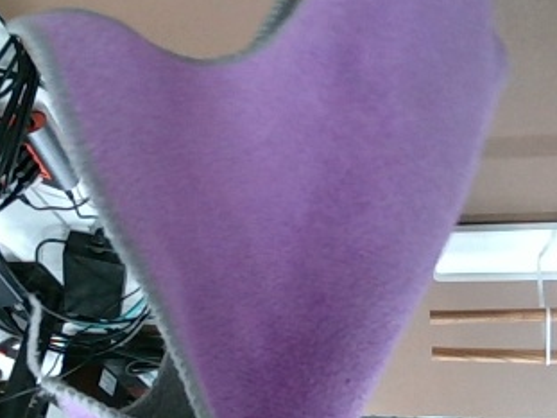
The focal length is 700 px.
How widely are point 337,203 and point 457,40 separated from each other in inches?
2.53

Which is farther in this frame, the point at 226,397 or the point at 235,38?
the point at 235,38

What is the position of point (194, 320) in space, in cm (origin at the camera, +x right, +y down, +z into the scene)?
(-1.9, 2.6, 15.9)

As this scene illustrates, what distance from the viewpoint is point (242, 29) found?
0.546 metres

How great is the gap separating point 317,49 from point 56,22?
0.071m

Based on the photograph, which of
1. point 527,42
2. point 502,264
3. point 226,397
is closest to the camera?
point 226,397

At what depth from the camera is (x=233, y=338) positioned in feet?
0.530

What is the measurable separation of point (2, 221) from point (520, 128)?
1.940 ft

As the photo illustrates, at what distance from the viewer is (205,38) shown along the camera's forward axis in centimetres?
55.6

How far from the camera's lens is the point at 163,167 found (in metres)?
0.168

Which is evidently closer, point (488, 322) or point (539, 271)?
point (539, 271)

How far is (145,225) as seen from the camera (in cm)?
16.1

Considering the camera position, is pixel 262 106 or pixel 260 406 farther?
pixel 262 106

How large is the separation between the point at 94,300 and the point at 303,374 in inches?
30.44

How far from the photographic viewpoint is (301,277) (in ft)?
0.566

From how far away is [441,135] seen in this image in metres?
0.193

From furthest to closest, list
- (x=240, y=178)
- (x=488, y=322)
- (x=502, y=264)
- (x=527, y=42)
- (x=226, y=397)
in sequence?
(x=488, y=322)
(x=502, y=264)
(x=527, y=42)
(x=240, y=178)
(x=226, y=397)

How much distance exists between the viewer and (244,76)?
19.2 cm

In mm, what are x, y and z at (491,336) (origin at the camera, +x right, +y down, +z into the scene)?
(274, 164, 881)

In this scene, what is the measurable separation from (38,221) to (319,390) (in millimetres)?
720

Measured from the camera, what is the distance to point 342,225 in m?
0.180

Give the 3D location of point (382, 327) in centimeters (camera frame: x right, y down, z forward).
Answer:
(2.6, 2.9, 17.1)

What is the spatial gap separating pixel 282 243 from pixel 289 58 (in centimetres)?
5.4
